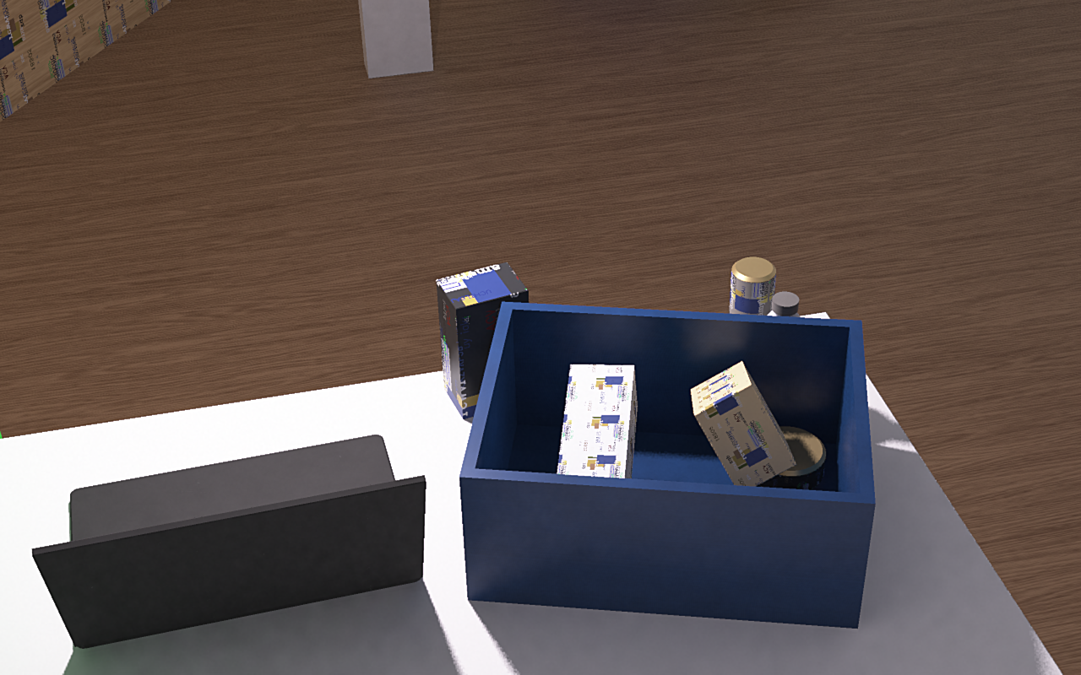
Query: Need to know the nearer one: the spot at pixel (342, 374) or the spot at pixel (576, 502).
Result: the spot at pixel (576, 502)
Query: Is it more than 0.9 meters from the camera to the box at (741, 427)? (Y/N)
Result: Y
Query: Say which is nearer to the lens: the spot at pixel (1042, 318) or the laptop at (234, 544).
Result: the laptop at (234, 544)
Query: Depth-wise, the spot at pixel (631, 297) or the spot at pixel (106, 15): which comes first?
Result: the spot at pixel (631, 297)
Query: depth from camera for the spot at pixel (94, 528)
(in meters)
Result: 1.72 meters
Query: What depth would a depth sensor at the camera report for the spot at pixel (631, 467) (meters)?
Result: 1.67 meters
